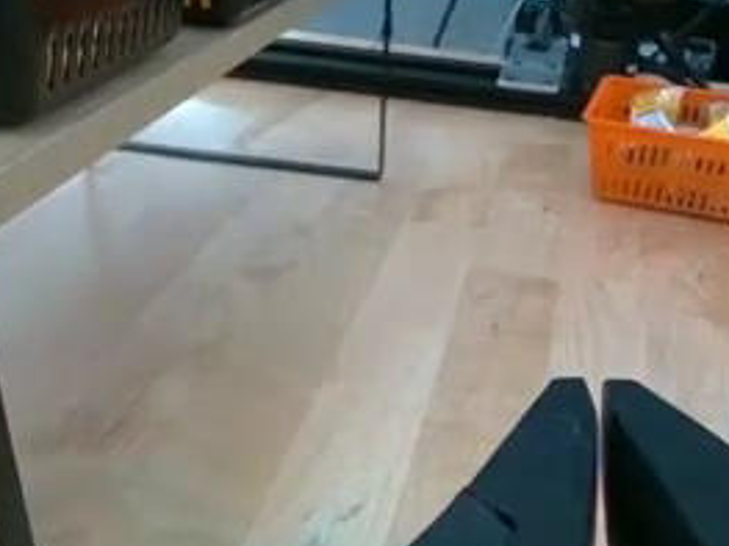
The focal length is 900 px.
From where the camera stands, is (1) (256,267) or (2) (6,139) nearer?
(2) (6,139)

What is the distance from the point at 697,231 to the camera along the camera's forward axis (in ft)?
1.768

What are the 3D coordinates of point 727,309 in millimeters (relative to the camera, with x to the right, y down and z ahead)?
(193, 19, 454)

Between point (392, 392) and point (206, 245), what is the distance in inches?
6.68

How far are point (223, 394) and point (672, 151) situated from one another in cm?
31.8

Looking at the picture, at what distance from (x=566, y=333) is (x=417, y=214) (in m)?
0.152

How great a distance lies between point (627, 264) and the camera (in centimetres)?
49.9

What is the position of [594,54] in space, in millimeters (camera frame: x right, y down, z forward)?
(188, -179, 707)

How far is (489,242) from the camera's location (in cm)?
52.2

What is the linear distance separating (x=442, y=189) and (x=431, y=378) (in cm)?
21.4

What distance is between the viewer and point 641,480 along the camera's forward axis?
0.259 ft

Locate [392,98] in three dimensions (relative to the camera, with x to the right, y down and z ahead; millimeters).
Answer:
(26, -147, 755)

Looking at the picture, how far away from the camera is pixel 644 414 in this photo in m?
0.090

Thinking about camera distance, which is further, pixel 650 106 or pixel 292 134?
pixel 292 134

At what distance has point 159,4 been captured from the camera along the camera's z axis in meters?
0.275

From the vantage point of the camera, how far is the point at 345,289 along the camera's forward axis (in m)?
0.470

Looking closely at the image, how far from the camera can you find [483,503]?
7.3 cm

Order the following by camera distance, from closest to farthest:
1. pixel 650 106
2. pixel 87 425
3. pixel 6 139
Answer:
pixel 6 139 → pixel 87 425 → pixel 650 106

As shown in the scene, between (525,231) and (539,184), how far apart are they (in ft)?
0.263

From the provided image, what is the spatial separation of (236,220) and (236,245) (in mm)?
34

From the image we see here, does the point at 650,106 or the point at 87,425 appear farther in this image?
the point at 650,106

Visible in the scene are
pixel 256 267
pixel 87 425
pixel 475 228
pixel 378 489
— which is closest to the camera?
pixel 378 489

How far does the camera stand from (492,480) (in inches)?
3.03
